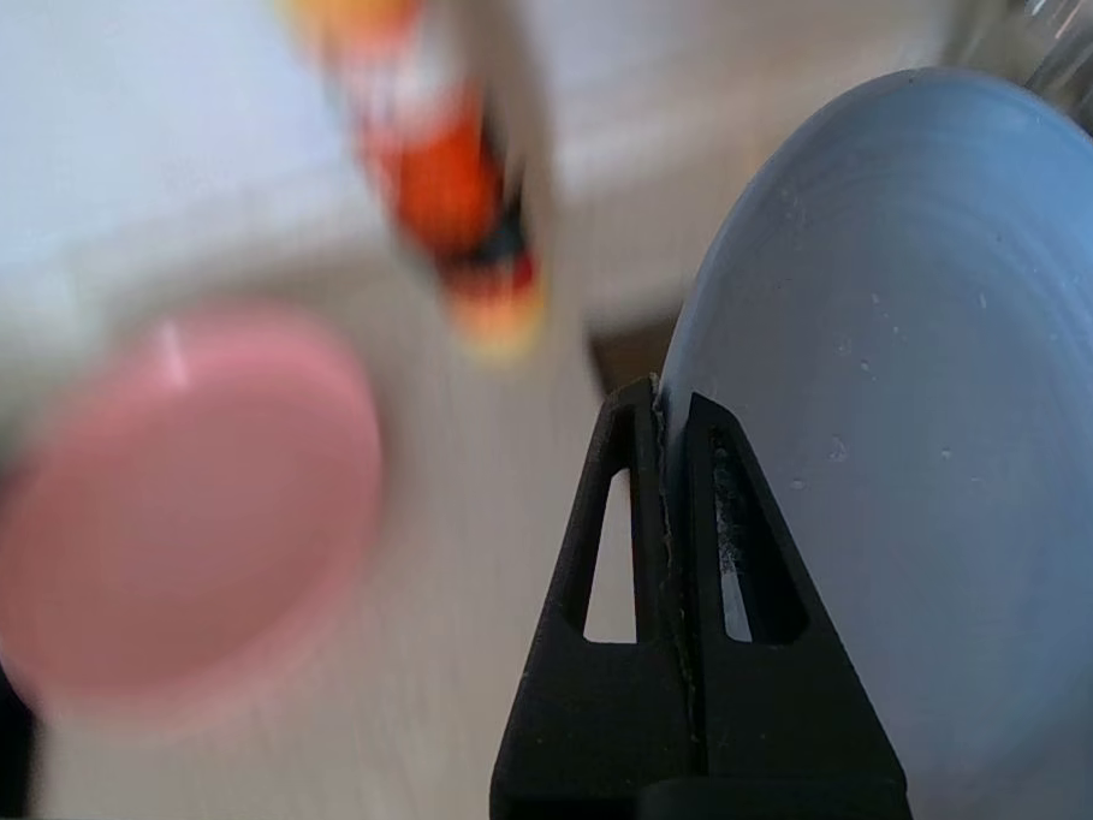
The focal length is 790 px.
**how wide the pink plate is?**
~8.5 inches

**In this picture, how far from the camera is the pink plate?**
~16.1 inches

